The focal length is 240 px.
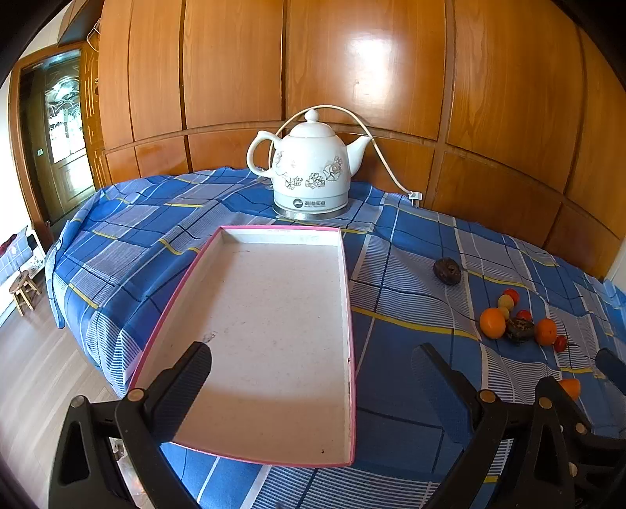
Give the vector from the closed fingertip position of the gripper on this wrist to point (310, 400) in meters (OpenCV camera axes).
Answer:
(0.000, 0.071, 0.050)

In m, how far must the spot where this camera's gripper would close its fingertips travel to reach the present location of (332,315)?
0.125

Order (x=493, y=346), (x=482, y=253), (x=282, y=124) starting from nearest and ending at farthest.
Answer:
(x=493, y=346)
(x=482, y=253)
(x=282, y=124)

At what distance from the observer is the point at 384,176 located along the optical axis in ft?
1.714

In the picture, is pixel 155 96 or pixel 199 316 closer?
pixel 199 316

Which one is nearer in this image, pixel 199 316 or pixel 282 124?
pixel 199 316

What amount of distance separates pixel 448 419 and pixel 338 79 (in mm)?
600

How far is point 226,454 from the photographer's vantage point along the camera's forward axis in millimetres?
135

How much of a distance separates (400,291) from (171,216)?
0.473 meters

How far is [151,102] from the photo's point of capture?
0.571 metres

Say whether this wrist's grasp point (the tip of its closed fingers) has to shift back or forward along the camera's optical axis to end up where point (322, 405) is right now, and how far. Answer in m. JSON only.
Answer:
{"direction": "forward", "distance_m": 0.046}

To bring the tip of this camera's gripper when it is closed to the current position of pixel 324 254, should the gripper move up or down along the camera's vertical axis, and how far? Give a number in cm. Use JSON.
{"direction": "up", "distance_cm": 6.0}

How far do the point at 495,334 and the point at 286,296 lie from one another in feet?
0.845

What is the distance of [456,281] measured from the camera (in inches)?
11.49

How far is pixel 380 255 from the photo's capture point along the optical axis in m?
0.333

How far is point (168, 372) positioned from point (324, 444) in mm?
136

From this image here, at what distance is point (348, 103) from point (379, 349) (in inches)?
20.07

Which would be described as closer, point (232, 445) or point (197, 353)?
point (197, 353)

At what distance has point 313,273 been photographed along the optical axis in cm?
30.6

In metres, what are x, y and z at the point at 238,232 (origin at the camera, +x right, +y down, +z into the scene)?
(-0.107, -0.060, 0.342)

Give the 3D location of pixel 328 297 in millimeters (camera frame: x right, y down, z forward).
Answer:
(20, 28, 273)

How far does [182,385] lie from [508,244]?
0.593 metres

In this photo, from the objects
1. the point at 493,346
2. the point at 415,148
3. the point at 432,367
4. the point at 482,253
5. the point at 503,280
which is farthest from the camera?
the point at 415,148

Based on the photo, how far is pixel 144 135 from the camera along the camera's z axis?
67.6cm

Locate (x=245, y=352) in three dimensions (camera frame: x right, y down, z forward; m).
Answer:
(-0.062, 0.075, 0.215)

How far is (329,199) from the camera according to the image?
0.408 meters

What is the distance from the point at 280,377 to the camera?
0.196 m
